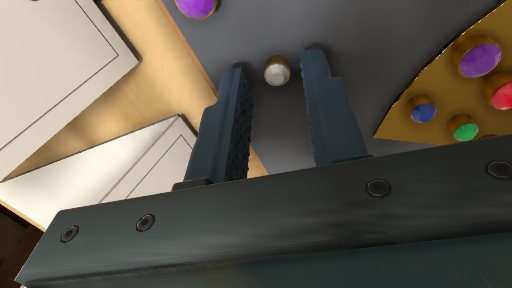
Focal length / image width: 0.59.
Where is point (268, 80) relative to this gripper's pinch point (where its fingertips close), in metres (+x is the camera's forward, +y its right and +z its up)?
(0.002, -0.003, -0.001)

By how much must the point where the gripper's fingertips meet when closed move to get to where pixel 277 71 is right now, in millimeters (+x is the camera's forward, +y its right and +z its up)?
(-3, 1, 2)

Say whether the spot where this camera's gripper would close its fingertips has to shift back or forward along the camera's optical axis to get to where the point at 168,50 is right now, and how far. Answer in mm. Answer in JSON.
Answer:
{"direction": "forward", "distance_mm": 19}

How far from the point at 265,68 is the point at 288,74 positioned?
1.2cm

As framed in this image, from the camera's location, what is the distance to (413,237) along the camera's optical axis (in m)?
0.050

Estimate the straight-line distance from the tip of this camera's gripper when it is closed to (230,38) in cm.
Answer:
2.9

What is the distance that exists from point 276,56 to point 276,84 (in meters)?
0.014

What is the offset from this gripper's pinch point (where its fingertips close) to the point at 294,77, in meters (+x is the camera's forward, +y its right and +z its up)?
(0.011, 0.011, 0.002)

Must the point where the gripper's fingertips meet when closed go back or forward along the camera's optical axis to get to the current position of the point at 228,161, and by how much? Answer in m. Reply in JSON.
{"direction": "back", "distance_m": 0.050}

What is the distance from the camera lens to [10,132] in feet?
0.415

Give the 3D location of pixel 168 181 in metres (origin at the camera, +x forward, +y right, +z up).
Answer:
(0.188, -0.054, -0.023)

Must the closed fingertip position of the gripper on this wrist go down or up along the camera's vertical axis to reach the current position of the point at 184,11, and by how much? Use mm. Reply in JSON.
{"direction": "up", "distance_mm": 24}

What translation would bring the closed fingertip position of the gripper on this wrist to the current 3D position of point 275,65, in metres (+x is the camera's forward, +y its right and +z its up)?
(-0.003, 0.000, 0.005)

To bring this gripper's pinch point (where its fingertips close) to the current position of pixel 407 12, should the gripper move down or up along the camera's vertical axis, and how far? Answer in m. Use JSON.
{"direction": "up", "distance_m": 0.027}

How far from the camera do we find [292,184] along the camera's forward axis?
0.213 ft

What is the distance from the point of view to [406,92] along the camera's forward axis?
0.160 metres

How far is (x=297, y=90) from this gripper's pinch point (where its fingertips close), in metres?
0.021

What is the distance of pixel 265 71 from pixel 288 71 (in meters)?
0.011

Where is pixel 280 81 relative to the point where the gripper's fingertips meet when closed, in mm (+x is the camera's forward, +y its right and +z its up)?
(0, 3, -2)

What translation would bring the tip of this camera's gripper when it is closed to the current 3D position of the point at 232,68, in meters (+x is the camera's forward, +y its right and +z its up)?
(0.009, -0.022, 0.007)
